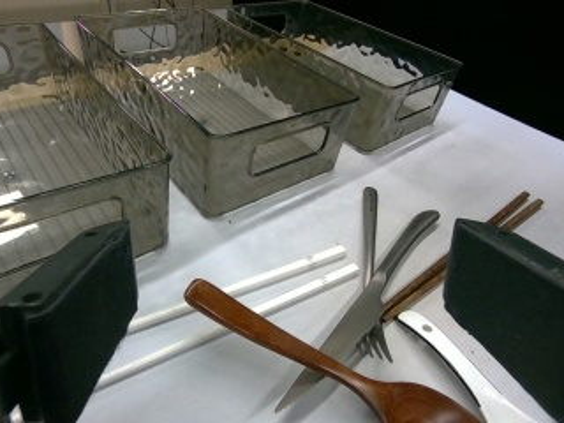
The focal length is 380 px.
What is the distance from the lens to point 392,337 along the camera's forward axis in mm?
251

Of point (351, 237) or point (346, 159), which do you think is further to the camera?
point (346, 159)

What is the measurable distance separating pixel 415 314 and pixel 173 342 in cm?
15.7

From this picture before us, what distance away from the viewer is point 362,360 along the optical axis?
0.766ft

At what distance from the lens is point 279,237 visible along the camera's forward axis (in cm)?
30.0

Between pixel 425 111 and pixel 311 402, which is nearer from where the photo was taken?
pixel 311 402

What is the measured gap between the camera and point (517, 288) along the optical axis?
0.069 m

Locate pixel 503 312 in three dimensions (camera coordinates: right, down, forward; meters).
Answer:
(0.041, 0.019, 0.073)

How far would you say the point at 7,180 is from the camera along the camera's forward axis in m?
0.288

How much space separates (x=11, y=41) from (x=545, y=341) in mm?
443

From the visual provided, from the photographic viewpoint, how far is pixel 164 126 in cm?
29.6

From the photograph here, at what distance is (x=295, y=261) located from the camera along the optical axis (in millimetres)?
282

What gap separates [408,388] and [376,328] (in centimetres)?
4.5

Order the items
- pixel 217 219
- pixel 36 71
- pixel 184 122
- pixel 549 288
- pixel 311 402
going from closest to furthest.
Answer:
1. pixel 549 288
2. pixel 311 402
3. pixel 184 122
4. pixel 217 219
5. pixel 36 71

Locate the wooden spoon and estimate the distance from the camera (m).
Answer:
(258,325), 0.202 m

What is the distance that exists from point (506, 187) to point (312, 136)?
0.215 meters

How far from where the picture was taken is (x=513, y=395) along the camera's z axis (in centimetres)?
23.6

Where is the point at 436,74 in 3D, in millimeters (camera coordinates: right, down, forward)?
(162, -145, 413)
